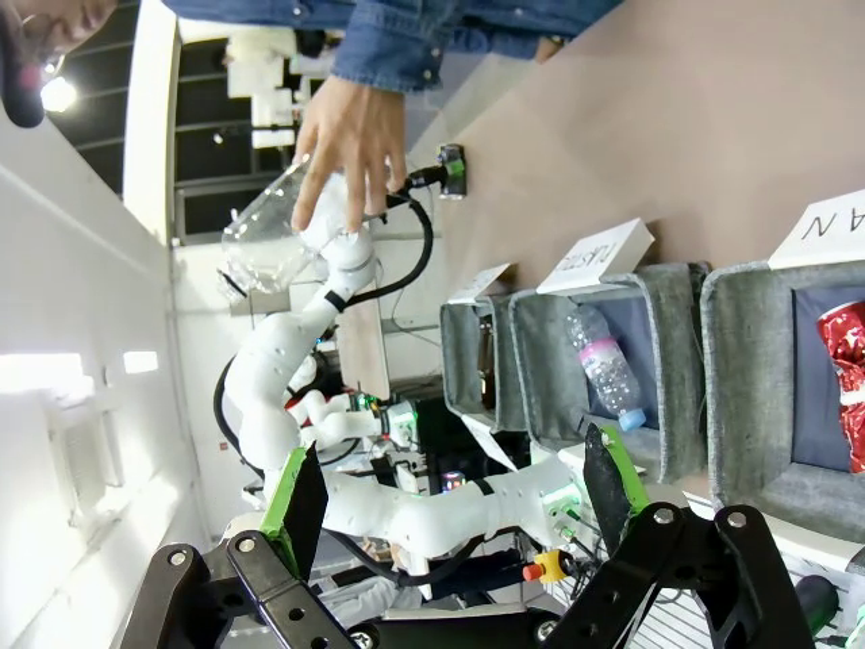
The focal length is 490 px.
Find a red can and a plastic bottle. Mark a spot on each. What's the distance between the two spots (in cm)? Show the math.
Red can: at (839, 325), depth: about 25.1 cm
Plastic bottle: at (608, 371), depth: about 56.6 cm
Gap across the image: about 7.9 cm
Depth gap = 56.6 - 25.1 = 31.5 cm
Total distance = sqrt(gap across the image^2 + depth gap^2) = sqrt(7.9^2 + 31.5^2) = 32.5 cm
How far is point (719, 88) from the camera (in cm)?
36.0
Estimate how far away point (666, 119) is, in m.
0.44
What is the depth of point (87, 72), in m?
3.64
